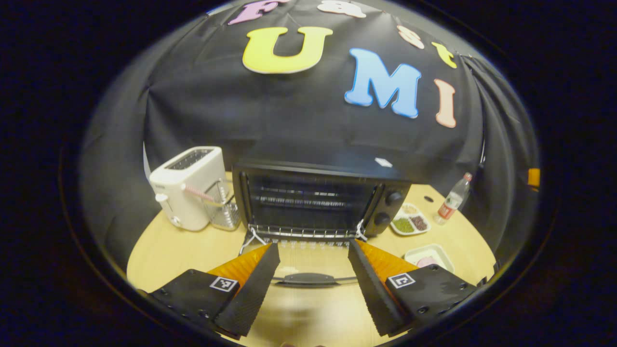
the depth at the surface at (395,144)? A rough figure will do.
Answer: 57 cm
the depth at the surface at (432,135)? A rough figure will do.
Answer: 55 cm
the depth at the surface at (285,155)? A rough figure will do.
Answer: 30 cm
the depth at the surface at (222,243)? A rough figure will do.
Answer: 30 cm
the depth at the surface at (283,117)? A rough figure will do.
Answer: 50 cm
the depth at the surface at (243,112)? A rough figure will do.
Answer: 47 cm
